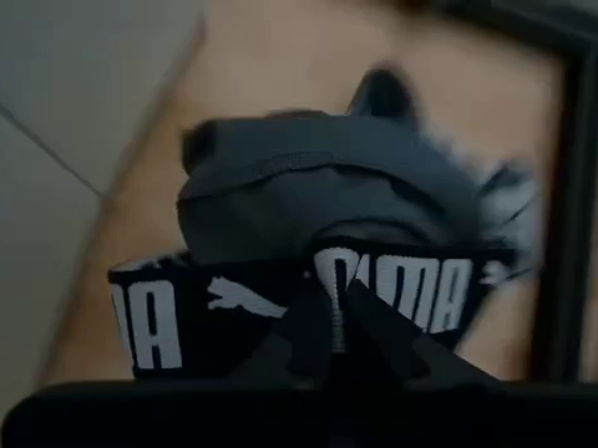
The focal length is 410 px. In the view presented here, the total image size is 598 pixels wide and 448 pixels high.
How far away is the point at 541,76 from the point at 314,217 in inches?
10.17

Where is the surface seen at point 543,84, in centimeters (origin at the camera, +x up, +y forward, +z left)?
(9.9, 28.6, -17.3)

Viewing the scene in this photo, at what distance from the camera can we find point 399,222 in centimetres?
12.6

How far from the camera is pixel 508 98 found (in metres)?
0.278

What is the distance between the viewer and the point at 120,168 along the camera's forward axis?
225 mm

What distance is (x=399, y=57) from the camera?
272mm

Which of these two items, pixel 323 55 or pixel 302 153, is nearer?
pixel 302 153

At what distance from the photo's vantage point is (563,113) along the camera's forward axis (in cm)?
28.2

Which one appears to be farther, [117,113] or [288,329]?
[117,113]

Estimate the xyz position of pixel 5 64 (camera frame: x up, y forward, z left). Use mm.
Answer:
(91, 227, 168)

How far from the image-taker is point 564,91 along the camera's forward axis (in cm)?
28.7

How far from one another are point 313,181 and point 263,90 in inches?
5.64

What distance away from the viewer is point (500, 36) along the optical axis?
0.290 meters

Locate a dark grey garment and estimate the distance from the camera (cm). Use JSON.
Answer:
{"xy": [328, 174], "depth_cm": 12.9}

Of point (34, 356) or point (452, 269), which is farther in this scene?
point (34, 356)

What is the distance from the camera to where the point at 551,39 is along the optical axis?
0.294m

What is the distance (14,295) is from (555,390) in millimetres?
238

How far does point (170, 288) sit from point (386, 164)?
0.078 meters
